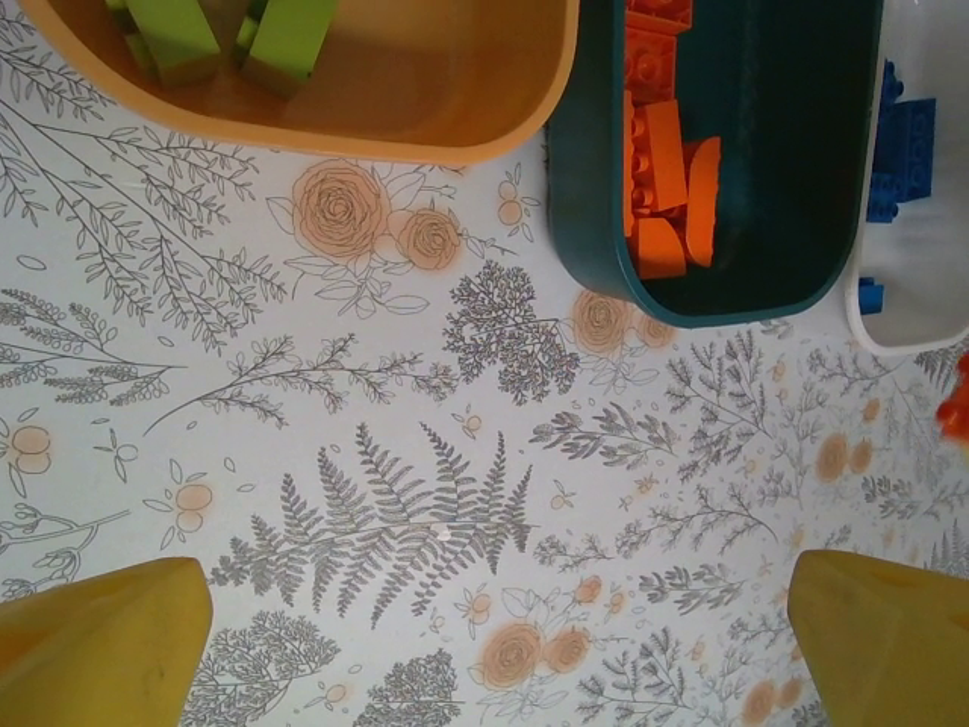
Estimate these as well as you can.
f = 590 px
[request] how far do I still have to push forward to be even with the orange lego @ (651, 52)
Use cm. Answer in JSON.
[reply] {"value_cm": 24.5}
[request] Find the left/right offset of the orange lego @ (651, 52) relative to the tips of the gripper. Use cm. Answer in JSON. Use signs: + is right.
[reply] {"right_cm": 7.4}
[request] Up-down offset from the TCP line to the teal bowl @ (778, 76), per the wrist camera? Use cm. Answer in JSON. Positive means down.
[reply] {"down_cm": -7.4}
[request] Along the approach vector, what's the offset from the TCP to the teal bowl @ (778, 76)? Use cm. Answer in JSON.
[reply] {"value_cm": 28.0}
[request] In this picture, how far from the camera is the orange bowl @ (432, 82)? Use cm. Answer in JSON.
[reply] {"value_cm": 24.5}
[request] how far left-right is the orange bowl @ (432, 82) relative to the hand
Use cm. Answer in JSON. Positive means right.
[reply] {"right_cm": -2.7}
